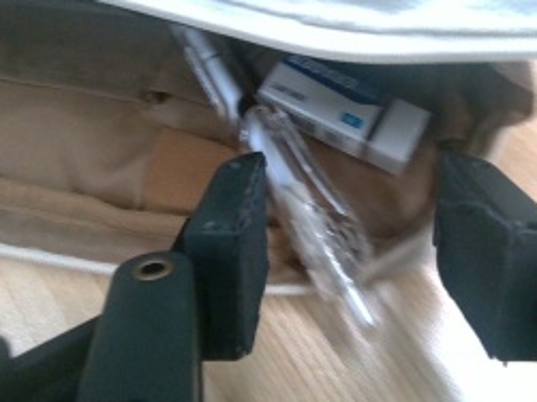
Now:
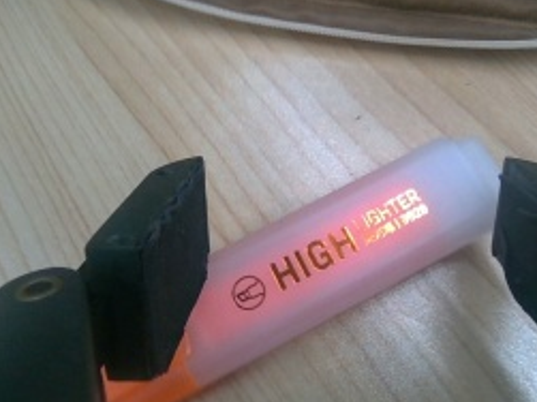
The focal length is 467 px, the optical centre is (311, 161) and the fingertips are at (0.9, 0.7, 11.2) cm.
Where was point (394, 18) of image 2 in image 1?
[129, 244]
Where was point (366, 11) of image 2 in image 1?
[100, 233]
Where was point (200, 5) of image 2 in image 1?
out of view
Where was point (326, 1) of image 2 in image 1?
[60, 218]
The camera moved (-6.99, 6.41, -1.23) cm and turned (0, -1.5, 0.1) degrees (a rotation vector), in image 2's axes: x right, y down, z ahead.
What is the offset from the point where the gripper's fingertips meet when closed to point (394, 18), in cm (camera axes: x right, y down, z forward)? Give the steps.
Same point in image 1: (129, 244)
Lens distortion: small
Corrected for the turn = (129, 244) rotated by (0, 1.5, -0.1) degrees = (143, 243)
Disparity in x = 143 - 394 = -251 px
Pixels from centre = 143 - 311 = -168 px
Depth = (focal length * move right - pixels from centre * move ahead) / disparity = (467 * (-6.99) - (-168) * (-1.23)) / (-251) = (-3264.33 - 206.64) / (-251) = -3470.97 / (-251) = 13.8 cm
Right of the camera = (x - centre x) * depth / focal length = (394 - 311) * 13.8 / 467 = 2.5 cm
Down from the camera = (y - centre y) * depth / focal length = (18 - 161) * 13.8 / 467 = -4.2 cm
From the fingertips = (right, down, depth) - fingertips = (2.5, -4.2, 13.8) - (0.9, 0.7, 11.2) = (1.6, -4.9, 2.6) cm
Between the fingers? no
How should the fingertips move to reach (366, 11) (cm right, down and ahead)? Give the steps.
Same point in image 1: (100, 233)
Lens distortion: small
Corrected for the turn = (100, 233) rotated by (0, 1.5, -0.1) degrees = (115, 233)
Disparity in x = 115 - 366 = -251 px
Pixels from centre = 115 - 311 = -196 px
Depth = (focal length * move right - pixels from centre * move ahead) / disparity = (467 * (-6.99) - (-196) * (-1.23)) / (-251) = (-3264.33 - 241.08) / (-251) = -3505.41 / (-251) = 14.0 cm
Right of the camera = (x - centre x) * depth / focal length = (366 - 311) * 14.0 / 467 = 1.6 cm
Down from the camera = (y - centre y) * depth / focal length = (11 - 161) * 14.0 / 467 = -4.5 cm
From the fingertips = (right, down, depth) - fingertips = (1.6, -4.5, 14.0) - (0.9, 0.7, 11.2) = (0.7, -5.2, 2.8) cm
Between the fingers? no
